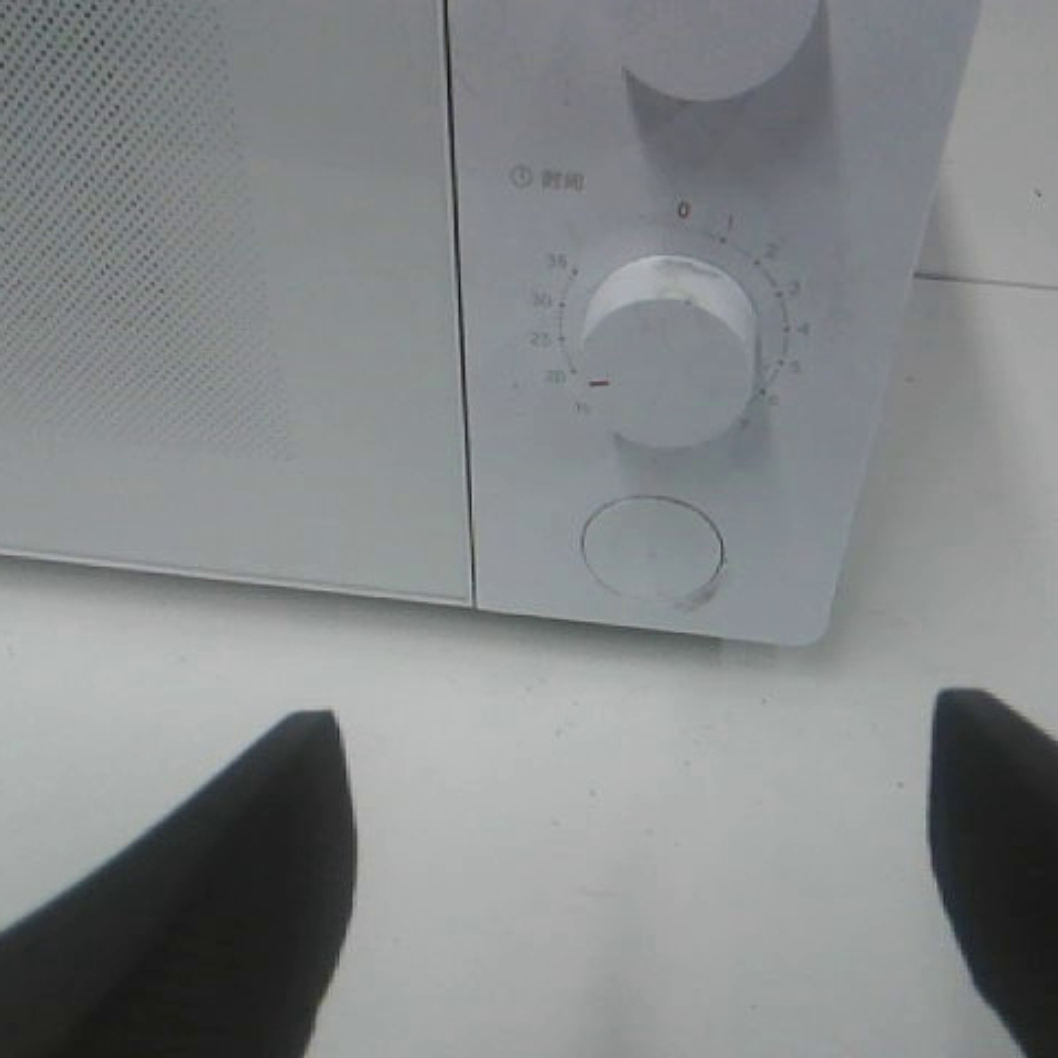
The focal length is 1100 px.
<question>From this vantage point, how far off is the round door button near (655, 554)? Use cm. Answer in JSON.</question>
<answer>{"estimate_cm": 27}</answer>
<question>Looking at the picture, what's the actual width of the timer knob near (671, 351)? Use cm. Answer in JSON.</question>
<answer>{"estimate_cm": 4}</answer>
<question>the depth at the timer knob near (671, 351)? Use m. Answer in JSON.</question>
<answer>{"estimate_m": 0.22}</answer>
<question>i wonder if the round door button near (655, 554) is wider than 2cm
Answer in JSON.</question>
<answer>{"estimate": true}</answer>
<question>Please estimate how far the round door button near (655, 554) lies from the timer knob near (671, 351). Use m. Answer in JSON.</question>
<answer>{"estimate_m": 0.07}</answer>
